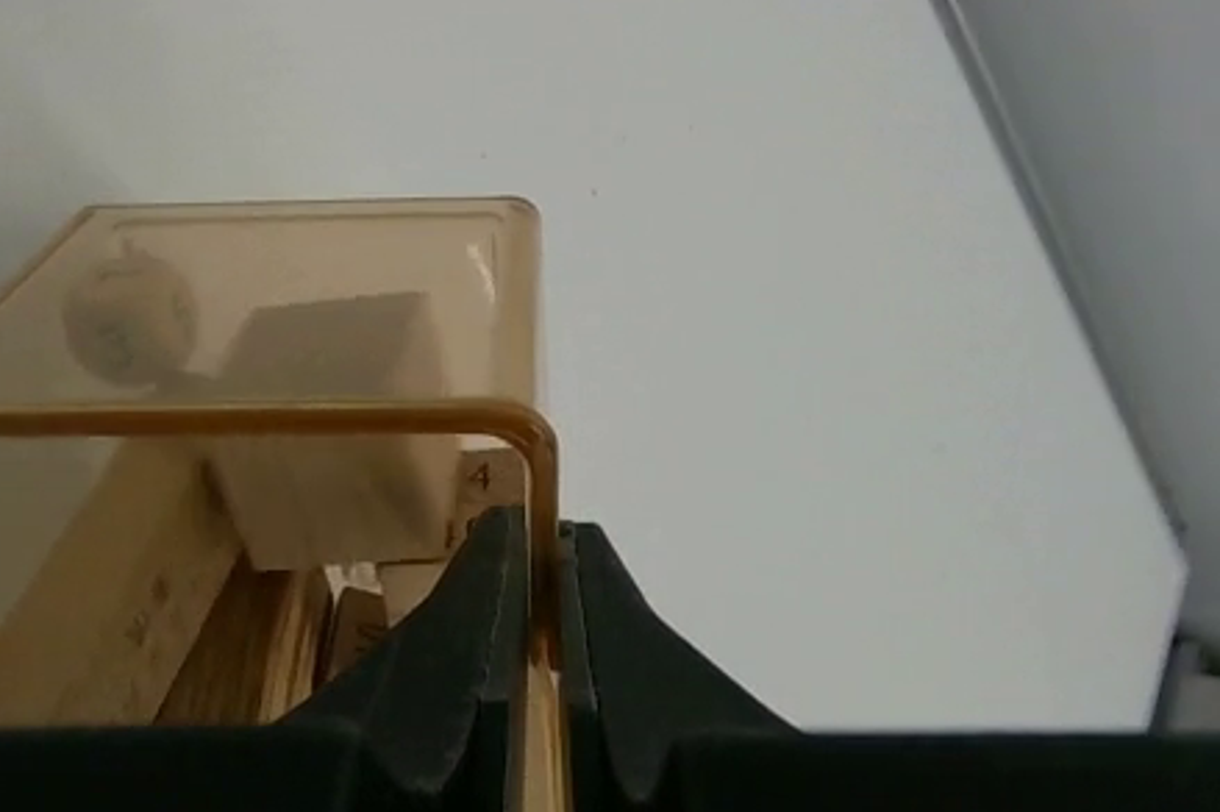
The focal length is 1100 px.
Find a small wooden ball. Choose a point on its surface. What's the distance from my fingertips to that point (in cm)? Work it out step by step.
Where the fingertips would meet: at (533, 542), depth: about 14.9 cm
Small wooden ball: at (129, 312), depth: about 14.5 cm
Forward = object depth - fingertip depth = 14.5 - 14.9 = -0.4 cm
Right of the fingertips: about -5.4 cm
Down from the fingertips: about -3.1 cm
Total distance = sqrt(forward^2 + right^2 + down^2) = sqrt((-0.4)^2 + (-5.4)^2 + (-3.1)^2) = 6.2 cm
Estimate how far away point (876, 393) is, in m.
0.43
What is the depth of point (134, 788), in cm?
3.3
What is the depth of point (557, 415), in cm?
31.5
